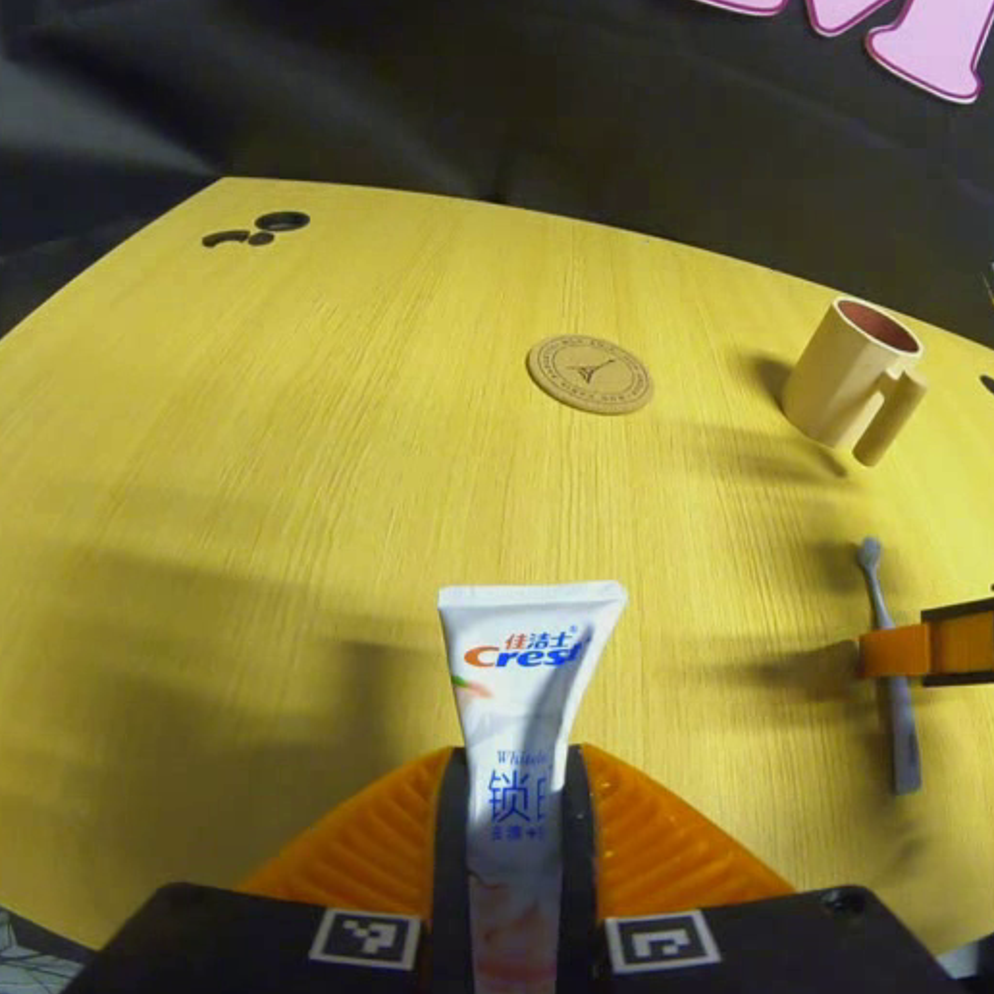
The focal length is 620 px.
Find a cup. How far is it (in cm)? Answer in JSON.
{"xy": [856, 388], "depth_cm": 38.4}
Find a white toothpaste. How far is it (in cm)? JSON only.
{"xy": [530, 632], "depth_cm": 12.9}
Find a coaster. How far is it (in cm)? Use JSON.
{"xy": [590, 372], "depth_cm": 42.2}
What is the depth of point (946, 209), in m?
0.520
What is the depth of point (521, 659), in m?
0.129
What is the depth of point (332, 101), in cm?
50.3
